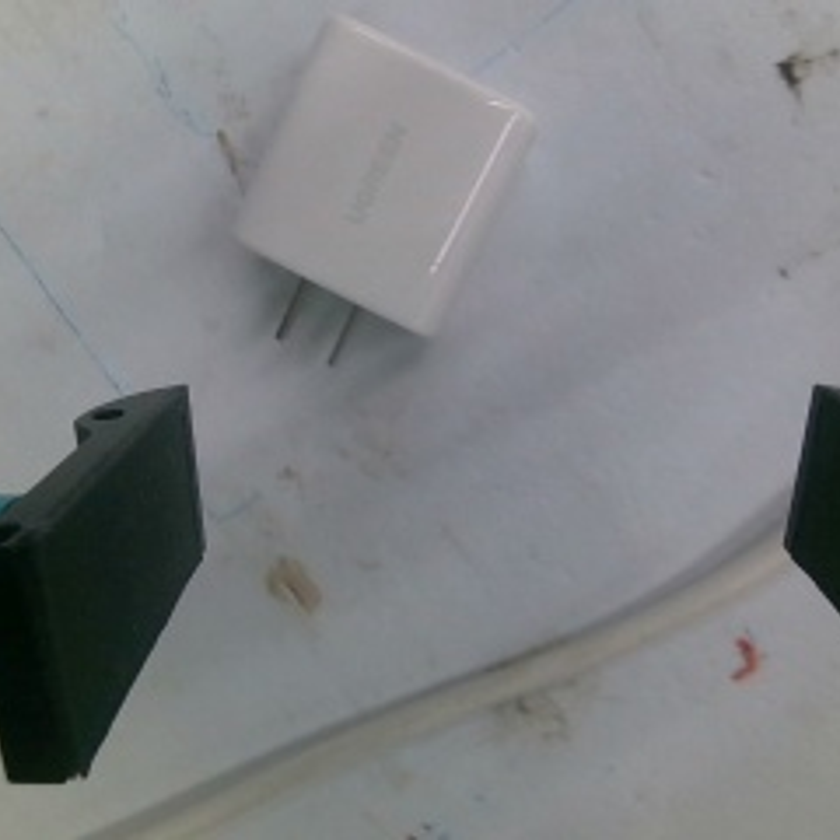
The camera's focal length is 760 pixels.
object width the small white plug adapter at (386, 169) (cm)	4.6
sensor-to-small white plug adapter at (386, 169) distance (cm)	14.7
